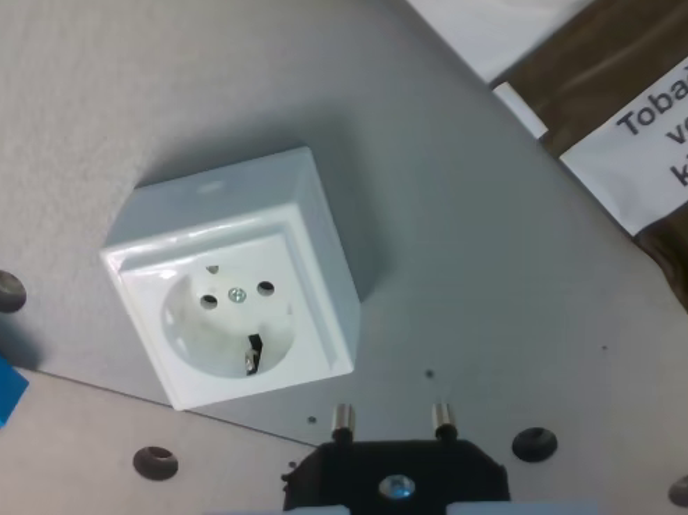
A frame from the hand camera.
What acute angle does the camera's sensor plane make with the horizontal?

25 degrees

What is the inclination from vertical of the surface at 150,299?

82 degrees

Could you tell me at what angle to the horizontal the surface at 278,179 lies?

88 degrees

